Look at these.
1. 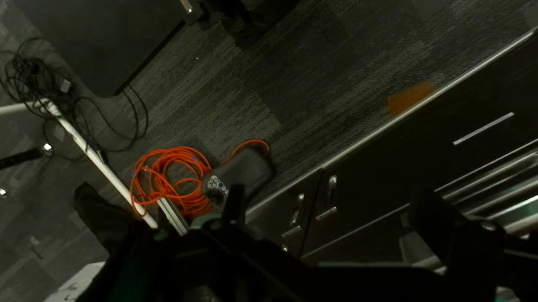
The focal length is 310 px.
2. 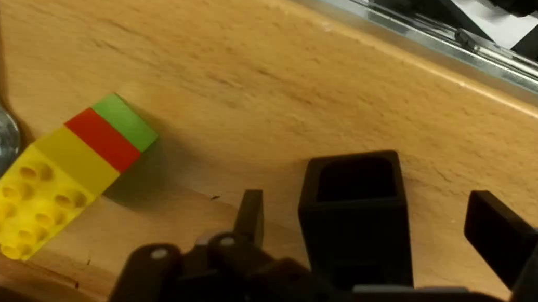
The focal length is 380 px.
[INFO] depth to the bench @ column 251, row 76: 18 cm
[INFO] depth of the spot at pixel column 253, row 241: 12 cm
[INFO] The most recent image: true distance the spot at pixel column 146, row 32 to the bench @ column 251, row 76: 5 cm
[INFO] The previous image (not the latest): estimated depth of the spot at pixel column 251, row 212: 105 cm
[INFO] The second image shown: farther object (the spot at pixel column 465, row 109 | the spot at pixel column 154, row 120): the spot at pixel column 154, row 120
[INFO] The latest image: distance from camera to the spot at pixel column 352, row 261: 17 cm
